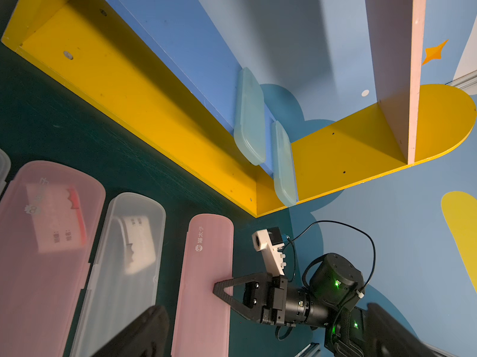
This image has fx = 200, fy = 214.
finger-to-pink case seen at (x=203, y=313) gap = 238 mm
